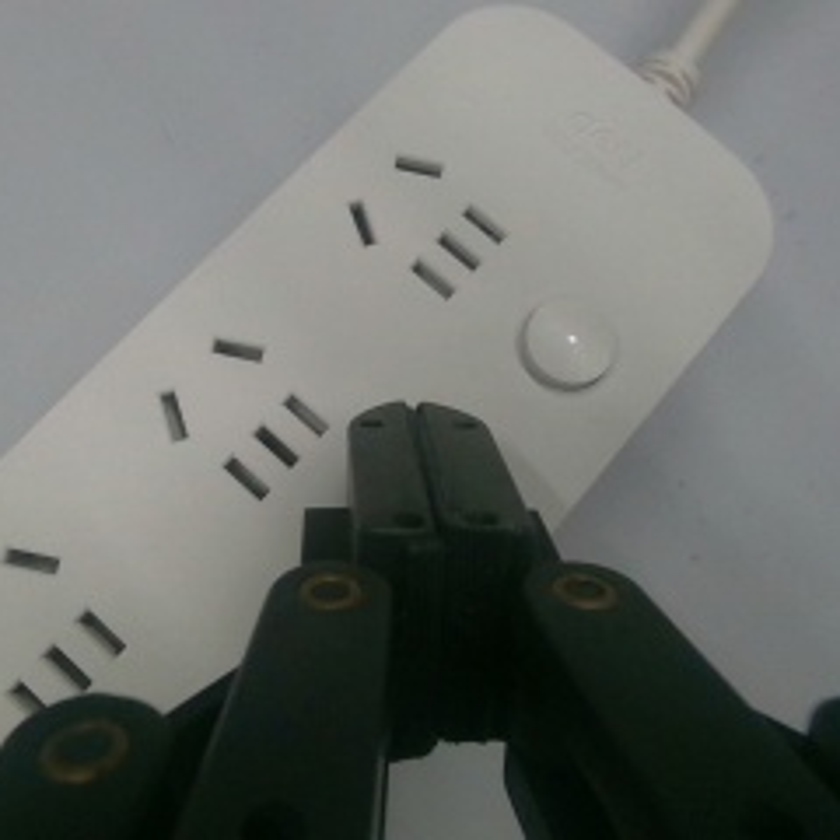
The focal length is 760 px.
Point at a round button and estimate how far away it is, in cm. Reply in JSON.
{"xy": [568, 341], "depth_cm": 11.6}
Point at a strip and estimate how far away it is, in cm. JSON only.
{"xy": [117, 526], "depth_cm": 10.8}
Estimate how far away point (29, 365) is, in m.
0.144
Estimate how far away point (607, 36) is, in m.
0.167
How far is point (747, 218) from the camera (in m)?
0.123
